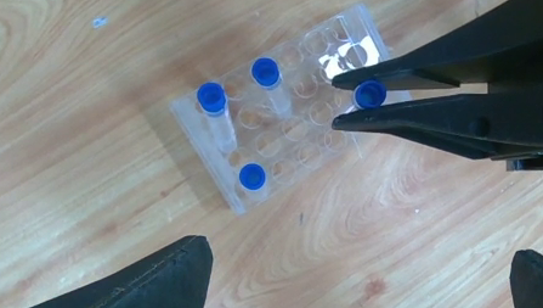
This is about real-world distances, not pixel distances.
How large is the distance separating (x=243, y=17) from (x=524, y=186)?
0.245m

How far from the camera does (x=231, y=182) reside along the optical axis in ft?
1.120

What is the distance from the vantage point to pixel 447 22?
374 millimetres

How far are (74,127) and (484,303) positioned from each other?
0.312 meters

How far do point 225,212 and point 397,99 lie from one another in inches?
5.20

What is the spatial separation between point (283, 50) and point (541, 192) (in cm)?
23.1

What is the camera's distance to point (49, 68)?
330 millimetres

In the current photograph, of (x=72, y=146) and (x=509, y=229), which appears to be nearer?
(x=72, y=146)

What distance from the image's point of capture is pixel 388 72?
227 mm

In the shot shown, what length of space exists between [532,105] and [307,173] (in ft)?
0.646

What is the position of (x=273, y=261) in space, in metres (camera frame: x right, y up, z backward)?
(0.003, -0.072, -0.354)

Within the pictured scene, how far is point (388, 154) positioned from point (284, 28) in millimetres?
110

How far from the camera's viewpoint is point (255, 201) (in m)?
0.343

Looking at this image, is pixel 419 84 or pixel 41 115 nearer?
pixel 419 84

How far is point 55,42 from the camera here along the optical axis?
0.330 metres

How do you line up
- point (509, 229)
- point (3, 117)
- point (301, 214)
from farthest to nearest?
point (509, 229), point (301, 214), point (3, 117)

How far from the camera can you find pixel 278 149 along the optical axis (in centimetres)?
35.0

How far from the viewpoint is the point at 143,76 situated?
0.339 m

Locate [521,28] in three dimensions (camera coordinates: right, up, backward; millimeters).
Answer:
(89, 45, -178)

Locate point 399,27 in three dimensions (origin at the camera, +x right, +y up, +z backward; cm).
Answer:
(9.1, 8.9, -36.7)

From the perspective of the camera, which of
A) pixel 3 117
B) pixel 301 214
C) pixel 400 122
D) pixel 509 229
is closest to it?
pixel 400 122

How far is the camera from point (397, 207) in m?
0.369

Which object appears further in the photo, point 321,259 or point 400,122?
point 321,259
